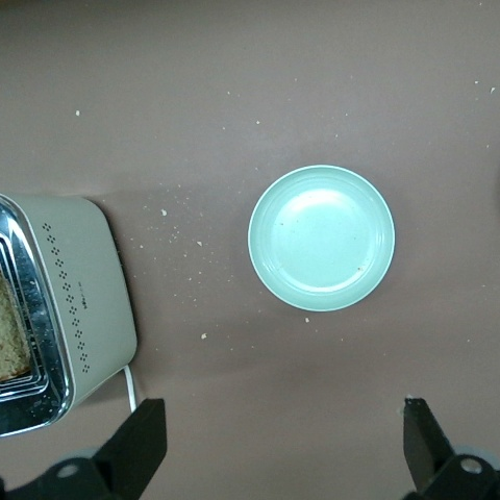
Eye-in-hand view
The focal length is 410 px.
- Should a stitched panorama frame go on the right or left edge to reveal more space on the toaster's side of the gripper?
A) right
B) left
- B
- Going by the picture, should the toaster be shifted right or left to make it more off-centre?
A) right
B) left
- B
